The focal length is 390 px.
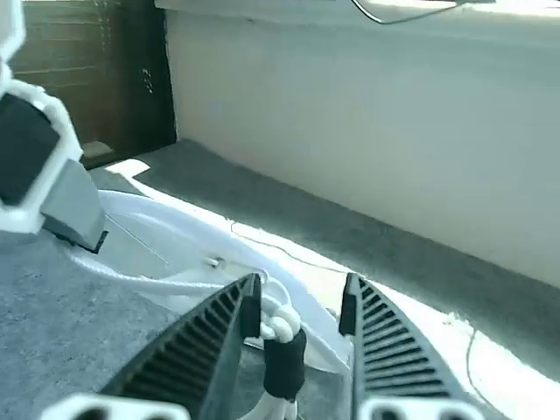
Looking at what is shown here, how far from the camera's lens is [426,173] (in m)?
0.462

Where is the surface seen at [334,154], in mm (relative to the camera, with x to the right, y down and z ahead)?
(61, -76, 537)

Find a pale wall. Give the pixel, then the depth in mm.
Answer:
(394,130), 467 mm

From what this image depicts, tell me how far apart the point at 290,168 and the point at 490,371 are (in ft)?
1.234

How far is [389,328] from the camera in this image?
10.0 cm

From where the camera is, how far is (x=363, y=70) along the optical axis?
459 millimetres

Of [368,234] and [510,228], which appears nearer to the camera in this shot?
[510,228]

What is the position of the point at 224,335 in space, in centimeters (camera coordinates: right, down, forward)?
(-1.7, 3.2, 10.1)

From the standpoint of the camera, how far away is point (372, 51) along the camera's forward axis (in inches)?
17.44

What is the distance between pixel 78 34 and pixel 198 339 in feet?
2.116

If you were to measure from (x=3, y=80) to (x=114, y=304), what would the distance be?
0.302 metres

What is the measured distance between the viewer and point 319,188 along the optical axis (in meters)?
0.579

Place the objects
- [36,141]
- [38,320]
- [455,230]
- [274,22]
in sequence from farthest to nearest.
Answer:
[274,22], [455,230], [38,320], [36,141]

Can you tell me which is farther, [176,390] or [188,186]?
[188,186]

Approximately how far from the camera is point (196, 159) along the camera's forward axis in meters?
0.690

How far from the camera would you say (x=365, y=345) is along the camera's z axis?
0.309 feet

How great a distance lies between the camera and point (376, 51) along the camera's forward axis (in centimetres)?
44.0

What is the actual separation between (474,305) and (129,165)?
55.2 cm
